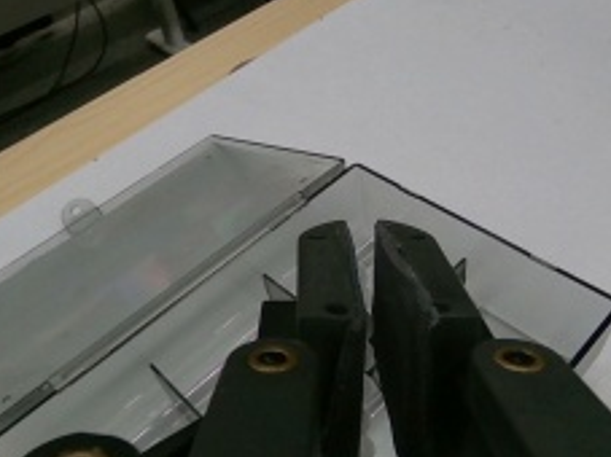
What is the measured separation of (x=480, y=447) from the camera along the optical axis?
0.240 feet

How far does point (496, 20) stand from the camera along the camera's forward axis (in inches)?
16.52

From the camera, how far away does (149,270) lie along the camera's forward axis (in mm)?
292

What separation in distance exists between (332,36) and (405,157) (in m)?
0.151

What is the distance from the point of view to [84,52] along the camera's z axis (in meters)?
1.927

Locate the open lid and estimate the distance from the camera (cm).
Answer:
(138, 267), 29.4 cm

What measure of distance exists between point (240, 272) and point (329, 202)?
1.98 inches

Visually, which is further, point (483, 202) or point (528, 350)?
point (483, 202)

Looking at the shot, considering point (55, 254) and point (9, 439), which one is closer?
point (9, 439)

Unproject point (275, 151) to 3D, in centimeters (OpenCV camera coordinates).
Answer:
(-1.5, -3.9, 30.7)

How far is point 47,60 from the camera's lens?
1.917 meters

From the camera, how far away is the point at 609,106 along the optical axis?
333mm

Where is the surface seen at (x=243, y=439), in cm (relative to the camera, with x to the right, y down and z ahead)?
(-0.6, 2.2, 6.0)

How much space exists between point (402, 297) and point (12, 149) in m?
0.408

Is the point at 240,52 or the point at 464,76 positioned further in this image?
the point at 240,52

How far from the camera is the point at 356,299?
0.088 meters

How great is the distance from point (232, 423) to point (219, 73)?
16.73 inches

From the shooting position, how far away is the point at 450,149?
1.065 feet
